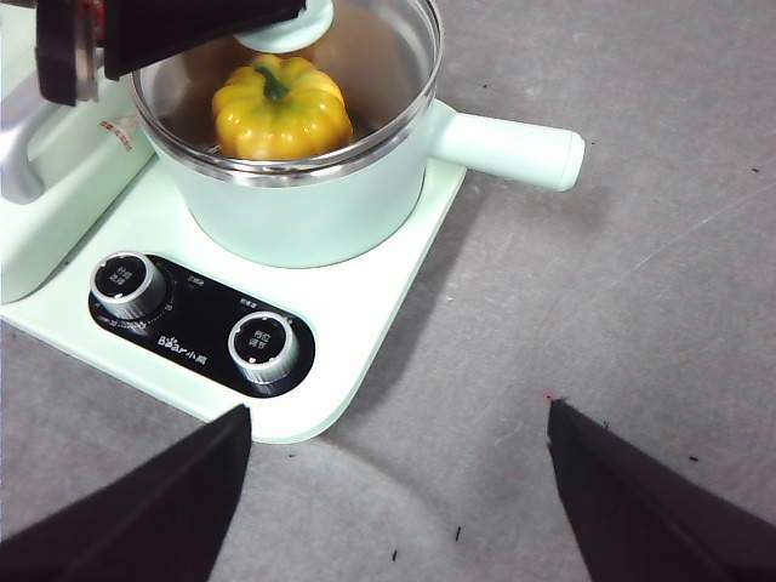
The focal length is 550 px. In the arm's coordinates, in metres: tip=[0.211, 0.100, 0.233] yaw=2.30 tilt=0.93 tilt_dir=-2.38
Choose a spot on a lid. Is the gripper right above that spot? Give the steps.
Lid: at (173, 91)
Where the gripper would land: (412, 548)
Offset right in the image ~ -0.130 m
Offset up in the image ~ 0.214 m
Image right, in the arm's axes = (cos(yaw), sin(yaw)) = (cos(2.30), sin(2.30)) = (-0.666, 0.746)
Image up, in the arm's axes = (-sin(yaw), cos(yaw)) = (-0.746, -0.666)
Move = offset right * image right + offset up * image up = -0.130 * (-0.666, 0.746) + 0.214 * (-0.746, -0.666) = (-0.073, -0.240) m
New position = tip + move = (0.211, 0.100) + (-0.073, -0.240) = (0.138, -0.140) m
Length of the move = sqrt((-0.073)**2 + (-0.240)**2) = 0.251 m
Lined up (within 0.02 m)? 0.251 >= 0.02, so no
